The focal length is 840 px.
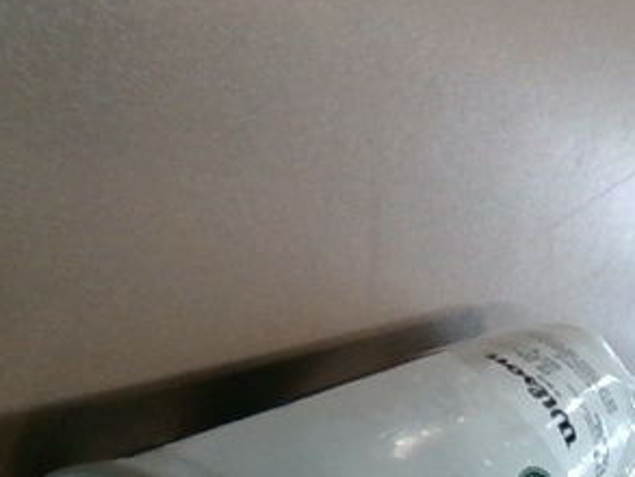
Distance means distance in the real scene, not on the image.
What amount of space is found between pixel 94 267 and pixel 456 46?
0.126 metres

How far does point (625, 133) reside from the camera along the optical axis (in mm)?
383

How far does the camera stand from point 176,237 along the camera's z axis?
177 mm

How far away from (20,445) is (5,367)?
0.058 ft

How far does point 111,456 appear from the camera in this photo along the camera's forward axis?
0.182 metres

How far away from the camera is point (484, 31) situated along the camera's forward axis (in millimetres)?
248

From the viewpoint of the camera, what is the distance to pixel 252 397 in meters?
0.215

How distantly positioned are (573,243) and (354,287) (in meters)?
0.173

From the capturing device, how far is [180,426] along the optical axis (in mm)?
196

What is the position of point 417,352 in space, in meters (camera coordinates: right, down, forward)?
(0.034, 0.038, 0.280)

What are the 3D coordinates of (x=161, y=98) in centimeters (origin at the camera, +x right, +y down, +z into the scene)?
(-2.8, -2.6, 16.2)

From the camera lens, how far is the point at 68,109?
14.8cm

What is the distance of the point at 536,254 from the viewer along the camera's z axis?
339 mm

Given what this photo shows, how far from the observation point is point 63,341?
162mm

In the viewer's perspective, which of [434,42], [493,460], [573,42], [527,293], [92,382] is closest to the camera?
[92,382]

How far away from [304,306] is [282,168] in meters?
0.042

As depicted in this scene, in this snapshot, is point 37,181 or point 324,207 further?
point 324,207

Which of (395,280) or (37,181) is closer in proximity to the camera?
(37,181)

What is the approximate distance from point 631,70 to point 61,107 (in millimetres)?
286

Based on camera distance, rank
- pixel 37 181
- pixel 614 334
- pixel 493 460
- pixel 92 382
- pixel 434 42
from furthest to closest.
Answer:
pixel 614 334
pixel 434 42
pixel 493 460
pixel 92 382
pixel 37 181

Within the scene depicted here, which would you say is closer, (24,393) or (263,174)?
(24,393)

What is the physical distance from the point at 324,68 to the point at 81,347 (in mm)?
81

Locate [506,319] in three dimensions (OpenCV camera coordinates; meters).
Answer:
(0.077, 0.033, 0.335)
